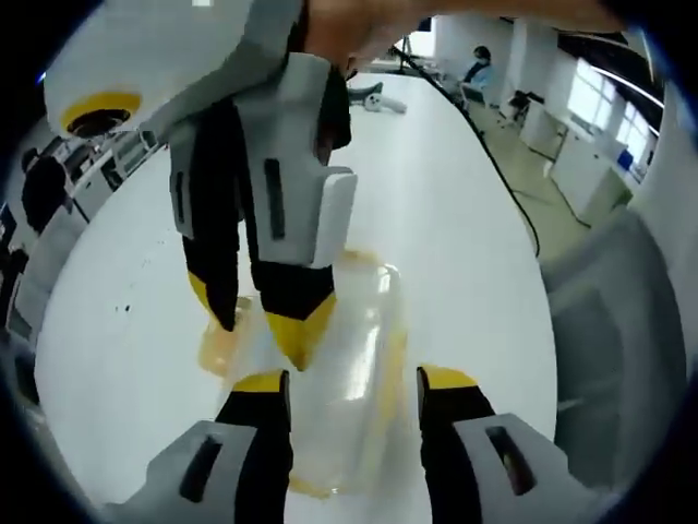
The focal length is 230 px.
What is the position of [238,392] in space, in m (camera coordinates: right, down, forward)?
(-0.047, 0.053, 0.075)

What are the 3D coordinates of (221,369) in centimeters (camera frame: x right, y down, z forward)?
(-13.6, 10.9, 19.0)

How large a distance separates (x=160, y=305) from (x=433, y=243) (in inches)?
14.88

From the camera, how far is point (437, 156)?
16.92 inches

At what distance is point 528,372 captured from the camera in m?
0.179

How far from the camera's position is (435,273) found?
0.259 meters

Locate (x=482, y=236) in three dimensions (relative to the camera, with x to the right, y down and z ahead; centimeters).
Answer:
(18.2, -3.8, 29.5)

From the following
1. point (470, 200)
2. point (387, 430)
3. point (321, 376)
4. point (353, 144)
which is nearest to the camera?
point (387, 430)

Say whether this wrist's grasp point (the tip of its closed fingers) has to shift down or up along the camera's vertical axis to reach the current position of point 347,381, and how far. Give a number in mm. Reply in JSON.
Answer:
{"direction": "down", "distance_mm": 57}

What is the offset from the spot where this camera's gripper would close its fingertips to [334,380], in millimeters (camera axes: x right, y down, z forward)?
(-16, 56, 67)

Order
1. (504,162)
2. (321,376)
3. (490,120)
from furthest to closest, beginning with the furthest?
(490,120)
(504,162)
(321,376)

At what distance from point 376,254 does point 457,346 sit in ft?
0.458

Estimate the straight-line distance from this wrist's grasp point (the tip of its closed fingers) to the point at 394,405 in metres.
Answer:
0.100

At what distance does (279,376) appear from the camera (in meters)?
0.092

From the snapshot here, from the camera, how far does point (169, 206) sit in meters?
0.353

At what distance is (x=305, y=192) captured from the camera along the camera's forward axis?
0.062 meters

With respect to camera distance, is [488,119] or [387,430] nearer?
[387,430]

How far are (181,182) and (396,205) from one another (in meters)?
0.287

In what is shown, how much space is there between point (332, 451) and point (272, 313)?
0.157 meters

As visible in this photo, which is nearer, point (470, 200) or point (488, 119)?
point (470, 200)

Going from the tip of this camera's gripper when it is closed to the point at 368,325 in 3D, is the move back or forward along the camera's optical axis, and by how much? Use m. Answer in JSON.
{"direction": "forward", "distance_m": 0.099}

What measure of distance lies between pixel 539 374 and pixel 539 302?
97 millimetres

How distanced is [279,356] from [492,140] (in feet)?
11.308

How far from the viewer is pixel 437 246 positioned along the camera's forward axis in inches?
11.14

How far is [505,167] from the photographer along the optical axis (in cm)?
202.0

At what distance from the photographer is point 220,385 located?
0.590ft

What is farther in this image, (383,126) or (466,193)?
(383,126)
